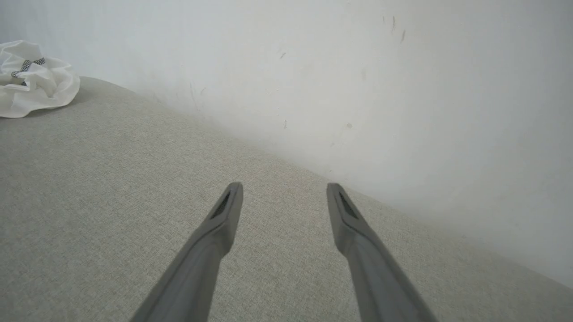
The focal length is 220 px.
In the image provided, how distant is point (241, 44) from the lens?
41.7 centimetres

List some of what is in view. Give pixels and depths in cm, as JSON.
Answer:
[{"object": "pale wall", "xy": [358, 67], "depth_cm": 33.5}]

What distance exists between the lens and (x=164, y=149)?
0.307 metres

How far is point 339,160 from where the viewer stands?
1.426ft

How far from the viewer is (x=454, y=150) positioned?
0.325 m

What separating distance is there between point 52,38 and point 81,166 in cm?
94.2

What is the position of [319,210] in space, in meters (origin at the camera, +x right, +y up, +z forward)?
(0.043, -0.061, 0.268)

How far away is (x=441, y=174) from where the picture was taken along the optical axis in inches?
13.86

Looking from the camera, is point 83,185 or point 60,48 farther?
point 60,48

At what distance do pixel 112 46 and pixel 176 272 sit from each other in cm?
81.0

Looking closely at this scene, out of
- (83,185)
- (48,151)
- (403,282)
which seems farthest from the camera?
(48,151)

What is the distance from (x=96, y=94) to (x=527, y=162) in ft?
2.370

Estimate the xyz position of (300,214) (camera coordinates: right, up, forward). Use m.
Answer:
(0.019, -0.063, 0.256)

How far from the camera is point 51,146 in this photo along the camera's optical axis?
267 mm

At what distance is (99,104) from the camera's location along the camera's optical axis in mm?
383

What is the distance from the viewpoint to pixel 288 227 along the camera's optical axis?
237 mm

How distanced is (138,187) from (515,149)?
478 millimetres

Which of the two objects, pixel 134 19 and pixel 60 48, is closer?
pixel 134 19
